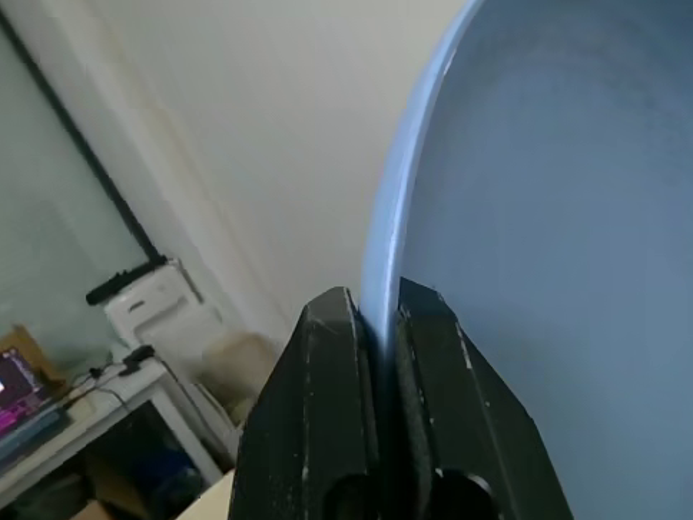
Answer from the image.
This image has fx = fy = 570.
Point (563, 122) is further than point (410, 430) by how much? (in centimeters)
7.8 centimeters.
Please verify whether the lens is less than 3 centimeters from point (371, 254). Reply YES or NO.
NO.
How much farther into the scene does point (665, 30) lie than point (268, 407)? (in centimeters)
9.0 centimeters.
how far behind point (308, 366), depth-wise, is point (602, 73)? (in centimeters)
8.3 centimeters.
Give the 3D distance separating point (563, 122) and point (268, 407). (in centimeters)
11.5 centimeters.
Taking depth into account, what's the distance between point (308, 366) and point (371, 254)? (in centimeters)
2.1 centimeters.
